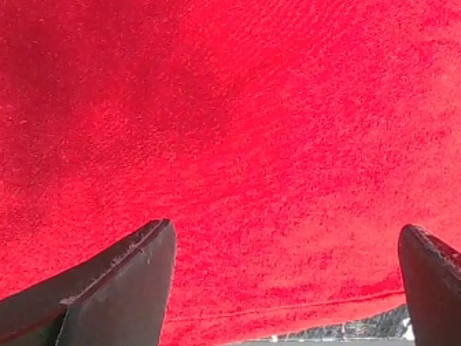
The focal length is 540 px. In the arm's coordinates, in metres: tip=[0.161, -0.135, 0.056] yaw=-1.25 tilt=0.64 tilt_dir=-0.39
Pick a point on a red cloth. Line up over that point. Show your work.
Red cloth: at (298, 48)
Going straight down, the gripper lands at: (228, 177)
Gap right in the picture: about 0.026 m
Gap up in the picture: about 0.043 m
Picture right, in the arm's axes = (cos(yaw), sin(yaw)) = (cos(-1.25), sin(-1.25)) = (0.315, -0.949)
Picture up, in the arm's axes = (-sin(yaw), cos(yaw)) = (0.949, 0.315)
Move = gap right * picture right + gap up * picture up = 0.026 * (0.315, -0.949) + 0.043 * (0.949, 0.315) = (0.049, -0.011) m
Goal = tip + move = (0.161, -0.135) + (0.049, -0.011) = (0.210, -0.146) m
Distance to move = sqrt(0.049^2 + (-0.011)^2) = 0.050 m
Lined up already (within 0.02 m)? 0.050 >= 0.02, so no
